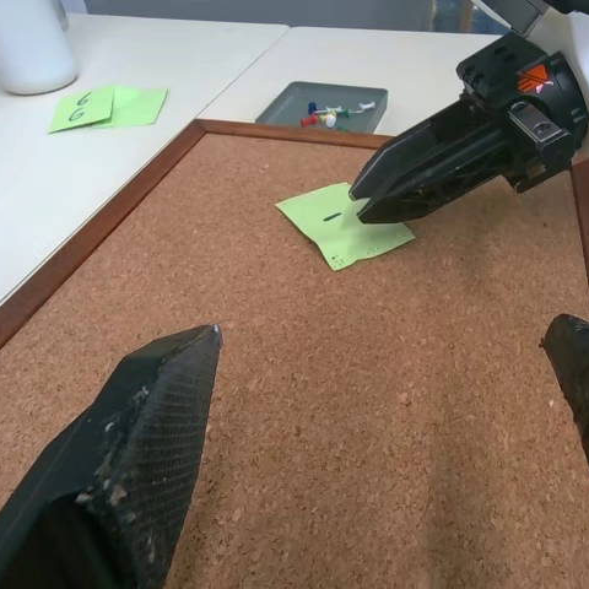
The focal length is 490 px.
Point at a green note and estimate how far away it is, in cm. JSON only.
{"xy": [79, 109], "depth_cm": 42.8}
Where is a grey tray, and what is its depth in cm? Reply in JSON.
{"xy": [288, 107], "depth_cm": 41.1}
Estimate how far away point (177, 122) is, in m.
0.407
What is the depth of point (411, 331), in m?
0.216
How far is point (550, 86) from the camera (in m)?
0.189
